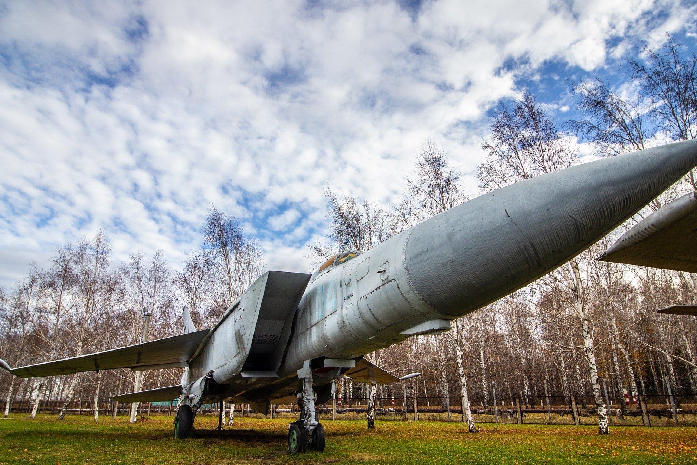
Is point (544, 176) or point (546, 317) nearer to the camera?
point (544, 176)

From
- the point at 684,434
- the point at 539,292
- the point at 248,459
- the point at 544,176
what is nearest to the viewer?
the point at 544,176

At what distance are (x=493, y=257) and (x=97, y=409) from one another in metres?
24.0

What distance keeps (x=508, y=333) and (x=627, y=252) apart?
106ft

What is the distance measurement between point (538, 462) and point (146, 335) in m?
14.1

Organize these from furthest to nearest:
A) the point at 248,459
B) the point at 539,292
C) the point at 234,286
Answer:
the point at 234,286, the point at 539,292, the point at 248,459

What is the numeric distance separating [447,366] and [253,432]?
21.1 m

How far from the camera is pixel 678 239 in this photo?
3.23 metres

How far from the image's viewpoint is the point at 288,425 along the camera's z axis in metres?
18.7

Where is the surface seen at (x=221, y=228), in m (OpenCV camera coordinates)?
(-6.44, -0.12, 20.12)

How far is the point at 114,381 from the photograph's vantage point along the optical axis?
117ft

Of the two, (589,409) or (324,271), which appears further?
(589,409)

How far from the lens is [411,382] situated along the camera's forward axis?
34206 millimetres

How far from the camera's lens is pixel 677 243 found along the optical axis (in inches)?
130

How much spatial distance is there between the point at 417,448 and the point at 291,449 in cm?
302

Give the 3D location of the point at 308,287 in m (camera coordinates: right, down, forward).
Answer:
(-0.68, 0.93, 6.69)

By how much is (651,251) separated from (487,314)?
20.5m

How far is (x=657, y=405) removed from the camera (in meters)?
21.6

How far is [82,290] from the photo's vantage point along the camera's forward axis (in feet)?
67.2

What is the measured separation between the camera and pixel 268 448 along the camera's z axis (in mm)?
7773

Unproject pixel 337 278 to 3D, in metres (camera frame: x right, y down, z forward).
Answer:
(-0.18, 0.68, 5.79)

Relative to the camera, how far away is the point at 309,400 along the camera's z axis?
6297mm

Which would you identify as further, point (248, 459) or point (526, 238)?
point (248, 459)
